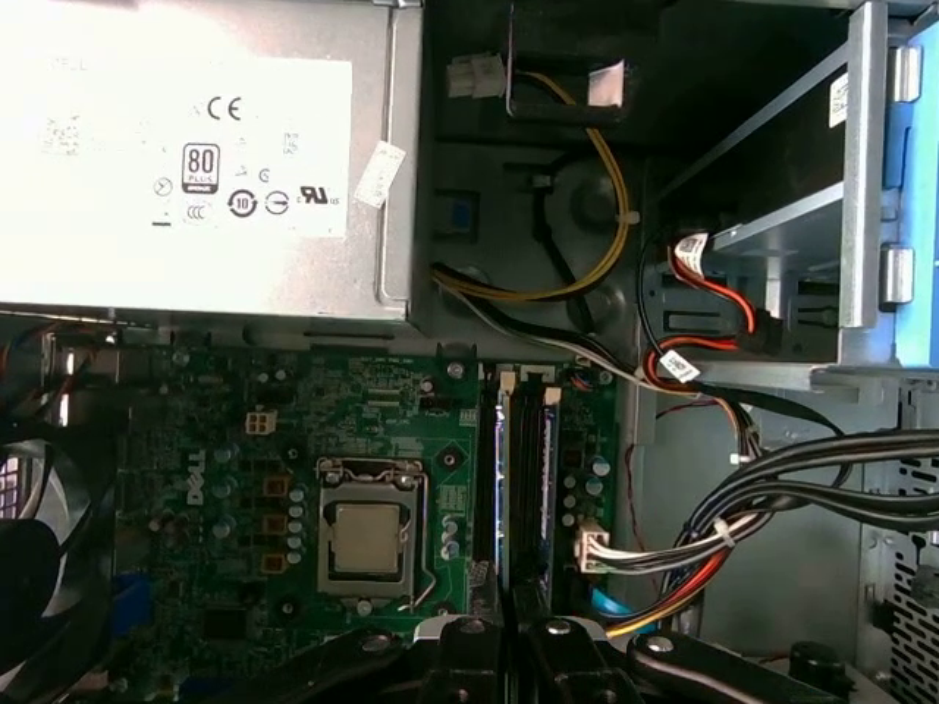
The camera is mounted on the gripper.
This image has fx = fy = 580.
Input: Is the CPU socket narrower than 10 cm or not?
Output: Yes
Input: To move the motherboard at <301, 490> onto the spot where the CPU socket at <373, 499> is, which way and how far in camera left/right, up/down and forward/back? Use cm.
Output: 3.4 cm to the right, 0.5 cm down, 0.3 cm forward
